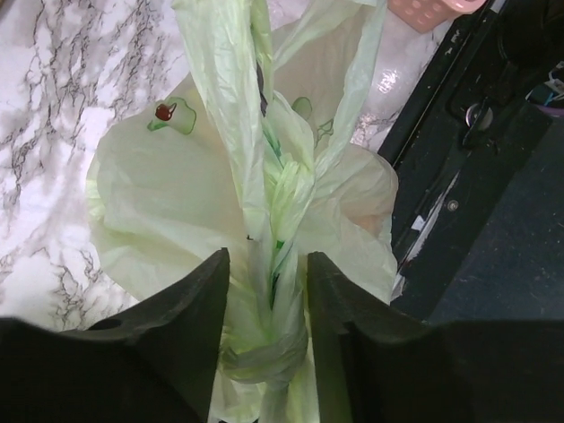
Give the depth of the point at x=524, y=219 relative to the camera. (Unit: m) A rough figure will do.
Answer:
0.40 m
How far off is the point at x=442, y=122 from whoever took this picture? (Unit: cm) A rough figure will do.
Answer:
37 cm
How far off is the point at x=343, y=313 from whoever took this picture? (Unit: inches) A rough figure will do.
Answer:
3 in
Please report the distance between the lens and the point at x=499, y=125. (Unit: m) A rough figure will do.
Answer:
0.38 m
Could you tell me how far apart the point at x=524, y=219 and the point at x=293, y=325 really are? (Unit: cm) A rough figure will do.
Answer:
38 cm
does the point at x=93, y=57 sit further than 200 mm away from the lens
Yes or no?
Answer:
yes
